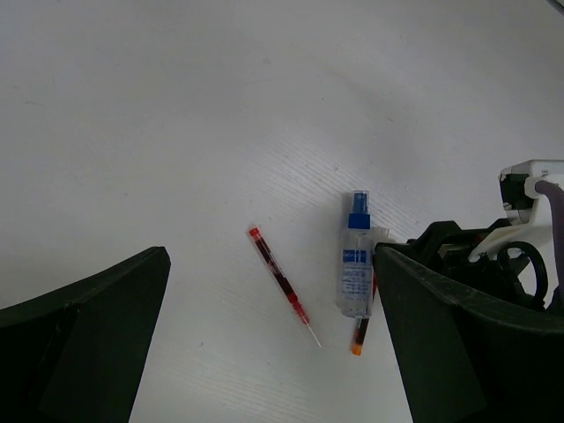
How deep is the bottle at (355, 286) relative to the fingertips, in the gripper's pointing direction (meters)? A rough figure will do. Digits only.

0.08

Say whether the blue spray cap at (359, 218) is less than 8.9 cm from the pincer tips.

no

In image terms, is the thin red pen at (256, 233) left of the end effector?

yes

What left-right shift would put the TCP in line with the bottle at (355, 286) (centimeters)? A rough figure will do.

8 right

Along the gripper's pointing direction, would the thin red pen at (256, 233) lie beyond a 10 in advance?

no

